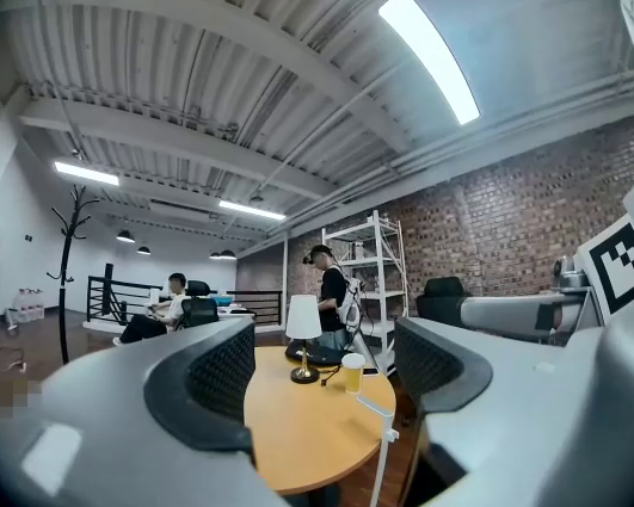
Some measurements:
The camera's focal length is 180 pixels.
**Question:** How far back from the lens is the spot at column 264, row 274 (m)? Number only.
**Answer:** 5.33

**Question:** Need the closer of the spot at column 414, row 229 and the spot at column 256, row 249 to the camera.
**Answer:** spot at column 414, row 229

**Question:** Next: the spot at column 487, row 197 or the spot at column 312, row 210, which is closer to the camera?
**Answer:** spot at column 487, row 197

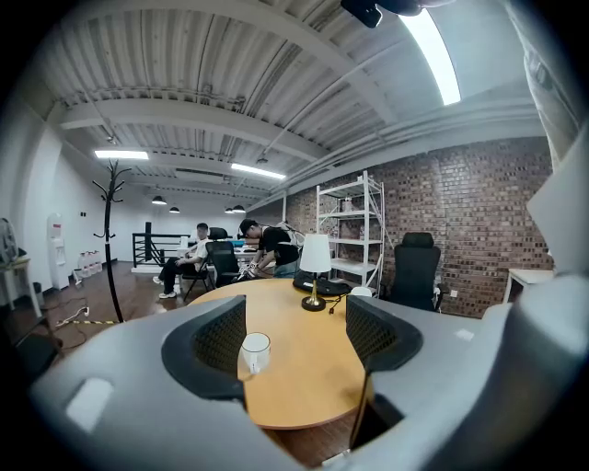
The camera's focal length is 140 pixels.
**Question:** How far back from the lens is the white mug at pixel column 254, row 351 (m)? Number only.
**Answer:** 0.26

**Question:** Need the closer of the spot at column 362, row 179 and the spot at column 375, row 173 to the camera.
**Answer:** spot at column 362, row 179

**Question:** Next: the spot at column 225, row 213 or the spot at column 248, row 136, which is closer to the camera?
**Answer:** spot at column 248, row 136

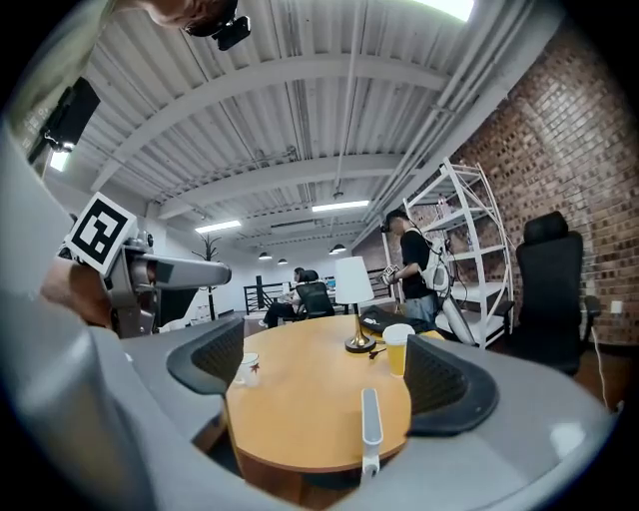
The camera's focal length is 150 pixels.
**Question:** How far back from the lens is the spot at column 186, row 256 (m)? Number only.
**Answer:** 3.11

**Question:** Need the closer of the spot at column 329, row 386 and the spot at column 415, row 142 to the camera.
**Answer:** spot at column 329, row 386

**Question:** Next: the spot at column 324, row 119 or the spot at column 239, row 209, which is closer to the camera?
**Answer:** spot at column 324, row 119

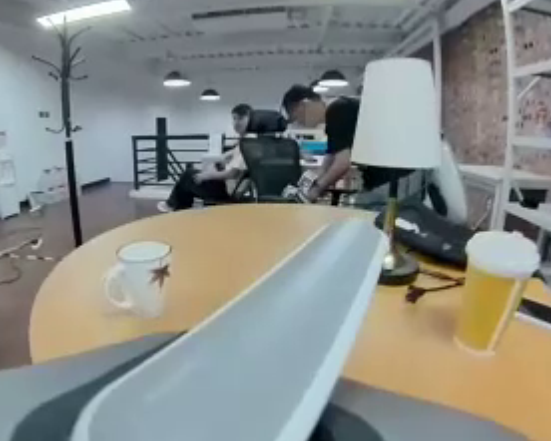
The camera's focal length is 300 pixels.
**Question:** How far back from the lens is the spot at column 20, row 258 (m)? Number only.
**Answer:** 1.86

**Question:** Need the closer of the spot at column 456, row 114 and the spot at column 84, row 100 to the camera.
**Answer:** spot at column 456, row 114

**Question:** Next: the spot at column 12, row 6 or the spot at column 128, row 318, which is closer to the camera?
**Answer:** spot at column 128, row 318

